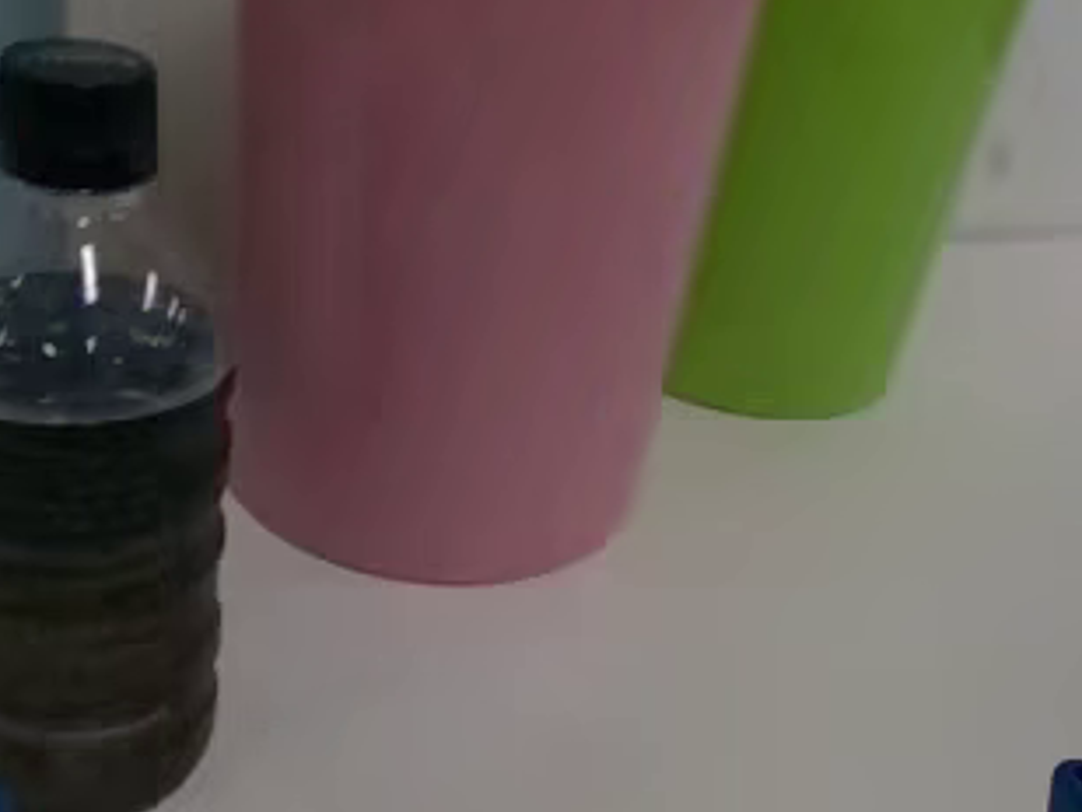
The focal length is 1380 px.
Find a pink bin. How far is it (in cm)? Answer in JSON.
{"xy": [488, 155], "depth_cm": 35.9}
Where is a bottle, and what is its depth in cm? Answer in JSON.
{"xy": [78, 442], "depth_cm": 27.6}
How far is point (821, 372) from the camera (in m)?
0.55
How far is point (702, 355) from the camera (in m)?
0.55
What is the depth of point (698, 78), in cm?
37.1
